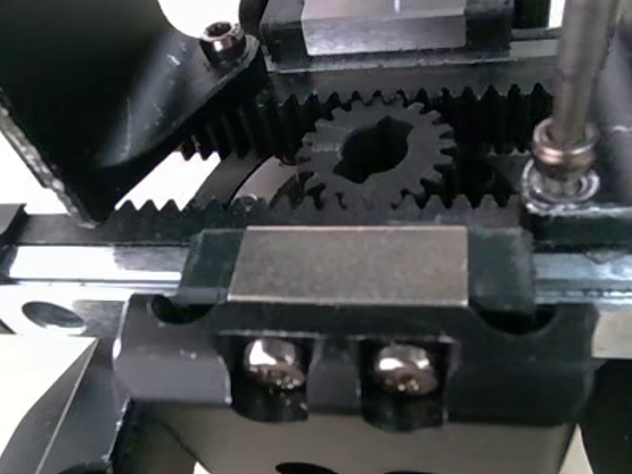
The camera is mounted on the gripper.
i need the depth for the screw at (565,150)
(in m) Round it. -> The screw at (565,150) appears at a camera distance of 0.06m.
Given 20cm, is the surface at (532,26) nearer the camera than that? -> Yes
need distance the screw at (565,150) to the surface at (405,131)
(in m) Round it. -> The surface at (405,131) lies at a distance from the screw at (565,150) of about 0.03m.
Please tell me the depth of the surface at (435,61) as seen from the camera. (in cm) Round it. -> From the lens, the surface at (435,61) is about 7cm away.
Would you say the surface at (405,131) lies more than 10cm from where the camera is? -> No
